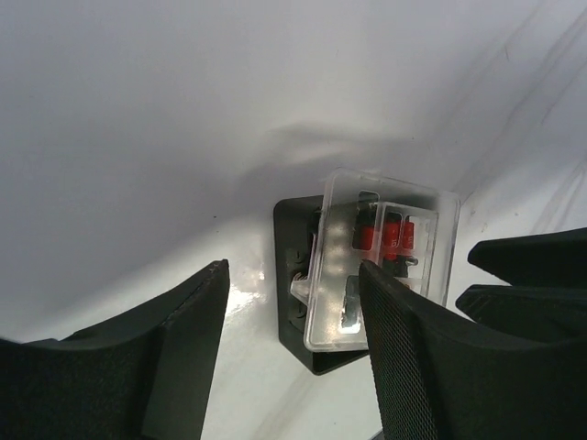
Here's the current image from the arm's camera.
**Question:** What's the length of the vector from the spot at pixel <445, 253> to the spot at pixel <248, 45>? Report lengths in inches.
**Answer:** 6.0 inches

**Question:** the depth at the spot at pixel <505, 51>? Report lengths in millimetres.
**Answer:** 265 millimetres

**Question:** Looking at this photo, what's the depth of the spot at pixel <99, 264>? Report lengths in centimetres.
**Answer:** 14.7 centimetres

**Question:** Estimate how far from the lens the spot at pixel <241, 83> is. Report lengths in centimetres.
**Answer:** 16.5 centimetres

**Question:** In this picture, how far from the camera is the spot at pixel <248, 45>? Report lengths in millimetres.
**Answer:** 164 millimetres

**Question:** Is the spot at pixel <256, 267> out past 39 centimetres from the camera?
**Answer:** no

